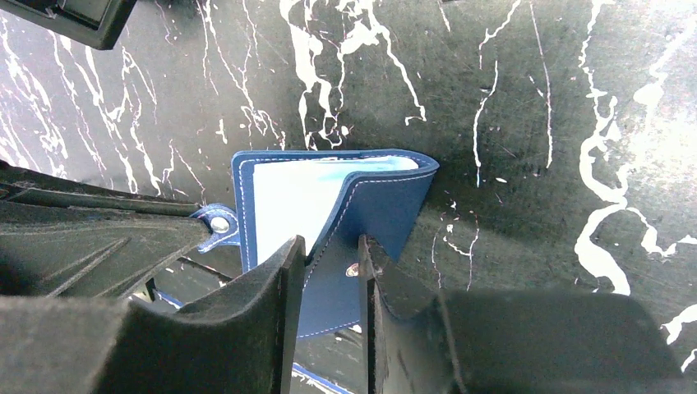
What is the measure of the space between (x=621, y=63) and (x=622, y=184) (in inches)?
1.77

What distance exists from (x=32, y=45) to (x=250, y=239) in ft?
0.963

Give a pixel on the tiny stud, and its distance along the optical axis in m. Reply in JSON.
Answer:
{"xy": [352, 268], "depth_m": 0.160}

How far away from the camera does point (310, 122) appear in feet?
0.633

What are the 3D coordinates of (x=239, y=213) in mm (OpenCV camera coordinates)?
(-50, 6, 162)

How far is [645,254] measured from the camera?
142 millimetres

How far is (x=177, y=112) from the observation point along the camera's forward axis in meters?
0.243

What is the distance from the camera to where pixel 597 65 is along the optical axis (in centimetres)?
12.4

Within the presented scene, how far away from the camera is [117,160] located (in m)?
0.310

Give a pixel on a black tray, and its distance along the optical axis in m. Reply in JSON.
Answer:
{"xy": [83, 16], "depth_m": 0.186}

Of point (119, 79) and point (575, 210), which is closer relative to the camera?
point (575, 210)

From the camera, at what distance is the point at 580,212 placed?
0.483ft

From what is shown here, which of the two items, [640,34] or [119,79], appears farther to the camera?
[119,79]

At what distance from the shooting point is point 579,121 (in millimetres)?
133

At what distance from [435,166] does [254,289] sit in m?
0.107

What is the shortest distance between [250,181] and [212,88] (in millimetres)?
97

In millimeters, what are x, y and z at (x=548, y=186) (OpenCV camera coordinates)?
(84, -6, 149)

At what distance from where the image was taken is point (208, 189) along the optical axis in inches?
10.37

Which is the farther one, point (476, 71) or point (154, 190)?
point (154, 190)
